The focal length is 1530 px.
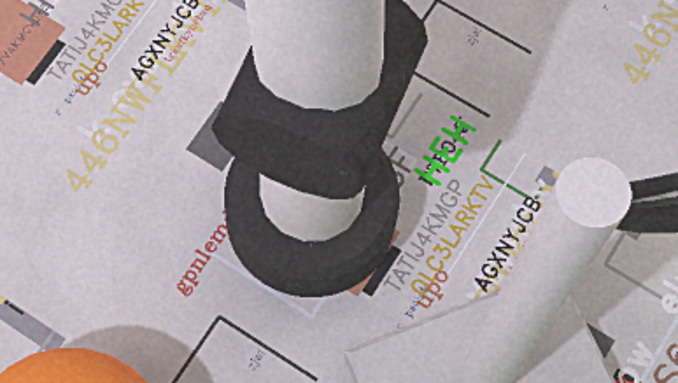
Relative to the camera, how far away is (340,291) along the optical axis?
652 millimetres

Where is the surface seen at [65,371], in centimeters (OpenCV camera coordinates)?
(-10.2, 6.8, 57.1)

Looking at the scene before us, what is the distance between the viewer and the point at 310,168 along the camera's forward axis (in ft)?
1.702

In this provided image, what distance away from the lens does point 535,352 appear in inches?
25.11

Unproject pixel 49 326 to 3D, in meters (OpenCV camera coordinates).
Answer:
(-0.123, 0.058, 0.647)

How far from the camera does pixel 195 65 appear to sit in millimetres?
690

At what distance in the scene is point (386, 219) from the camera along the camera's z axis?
24.91 inches

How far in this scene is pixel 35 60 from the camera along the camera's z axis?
68.8 cm

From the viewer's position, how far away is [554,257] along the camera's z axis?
450 millimetres

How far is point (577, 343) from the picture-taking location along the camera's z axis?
2.099 feet

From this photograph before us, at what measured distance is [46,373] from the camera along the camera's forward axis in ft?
1.872
